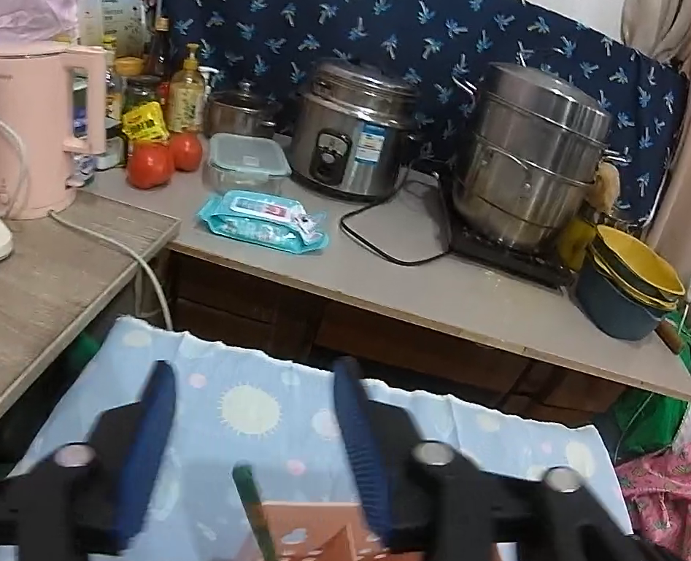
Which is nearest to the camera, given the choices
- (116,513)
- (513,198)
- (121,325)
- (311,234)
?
(116,513)

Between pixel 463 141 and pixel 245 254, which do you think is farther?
pixel 463 141

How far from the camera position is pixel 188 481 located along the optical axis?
1.156ft

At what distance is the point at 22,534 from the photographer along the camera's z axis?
4.8cm

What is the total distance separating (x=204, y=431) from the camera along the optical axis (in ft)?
1.324

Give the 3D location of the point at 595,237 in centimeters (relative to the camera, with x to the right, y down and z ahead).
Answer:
(51.1, -7.6, 80.4)

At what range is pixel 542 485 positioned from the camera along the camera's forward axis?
77mm

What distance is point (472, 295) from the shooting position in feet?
2.443

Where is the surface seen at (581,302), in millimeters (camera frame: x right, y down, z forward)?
(494, 51, 841)

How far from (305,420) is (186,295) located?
0.459m

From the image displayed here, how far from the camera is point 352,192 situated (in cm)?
90.1

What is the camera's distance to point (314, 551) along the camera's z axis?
0.267 meters

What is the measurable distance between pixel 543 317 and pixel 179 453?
2.126 ft

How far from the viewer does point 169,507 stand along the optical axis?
1.066 feet

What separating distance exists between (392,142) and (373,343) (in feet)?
1.285

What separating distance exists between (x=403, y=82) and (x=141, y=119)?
1.820 ft

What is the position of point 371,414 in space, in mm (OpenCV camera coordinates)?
(7, 30, 99)

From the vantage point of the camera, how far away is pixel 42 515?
53 mm

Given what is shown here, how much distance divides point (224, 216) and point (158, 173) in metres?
0.184

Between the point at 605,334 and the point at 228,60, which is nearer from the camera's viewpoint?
the point at 605,334

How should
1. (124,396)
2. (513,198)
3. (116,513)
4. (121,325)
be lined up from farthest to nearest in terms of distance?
(513,198) > (121,325) > (124,396) > (116,513)

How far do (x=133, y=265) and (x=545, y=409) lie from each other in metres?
0.849

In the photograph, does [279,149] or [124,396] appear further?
[279,149]
